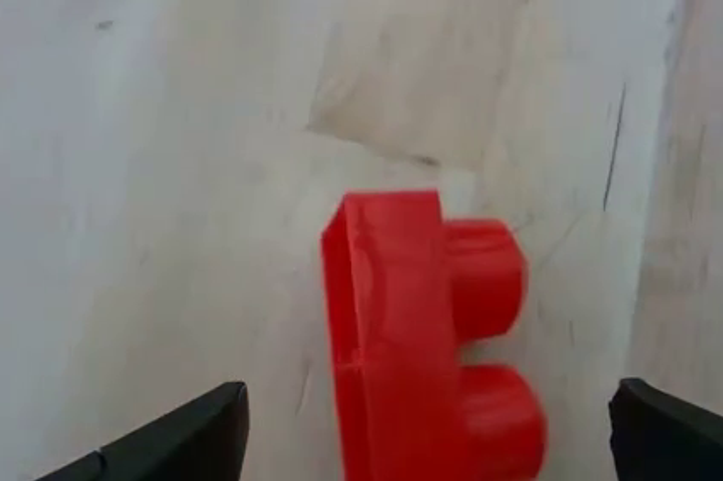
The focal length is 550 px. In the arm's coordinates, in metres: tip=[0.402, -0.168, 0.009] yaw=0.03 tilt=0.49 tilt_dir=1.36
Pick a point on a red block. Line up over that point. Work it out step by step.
Red block: pixel (427, 389)
Going straight down, the gripper lands at: (427, 401)
Offset right in the image: about -0.003 m
Offset up in the image: about 0.002 m
Image right, in the arm's axes = (cos(yaw), sin(yaw)) = (cos(0.03), sin(0.03)) = (1.000, 0.030)
Image up, in the arm's axes = (-sin(yaw), cos(yaw)) = (-0.030, 1.000)
Move = offset right * image right + offset up * image up = -0.003 * (1.000, 0.030) + 0.002 * (-0.030, 1.000) = (-0.003, 0.002) m
New position = tip + move = (0.402, -0.168) + (-0.003, 0.002) = (0.399, -0.166) m
Length of the move = sqrt((-0.003)^2 + 0.002^2) = 0.004 m
Lined up to begin with (within 0.02 m)? 0.004 < 0.02, so yes
